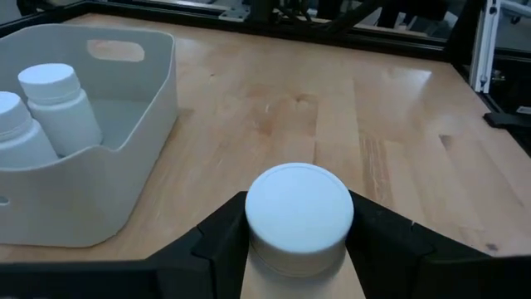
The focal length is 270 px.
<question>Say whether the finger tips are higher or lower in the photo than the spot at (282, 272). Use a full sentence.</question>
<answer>The finger tips are higher in the photo.</answer>
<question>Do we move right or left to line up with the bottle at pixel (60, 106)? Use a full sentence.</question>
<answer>For alignment with the bottle at pixel (60, 106), the direction of travel is left.</answer>
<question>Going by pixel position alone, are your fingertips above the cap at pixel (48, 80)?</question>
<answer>No.</answer>
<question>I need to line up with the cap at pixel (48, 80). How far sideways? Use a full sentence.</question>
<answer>Centering the tool tip on the cap at pixel (48, 80) calls for a sideways translation of 17.1 centimeters left.</answer>
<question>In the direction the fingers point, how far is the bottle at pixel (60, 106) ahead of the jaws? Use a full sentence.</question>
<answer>The forward offset of the bottle at pixel (60, 106) from the gripper's fingertips along the approach axis is 10.4 centimeters.</answer>
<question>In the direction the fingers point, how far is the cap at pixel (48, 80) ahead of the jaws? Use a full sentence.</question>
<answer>The forward offset of the cap at pixel (48, 80) from the gripper's fingertips along the approach axis is 10.4 centimeters.</answer>
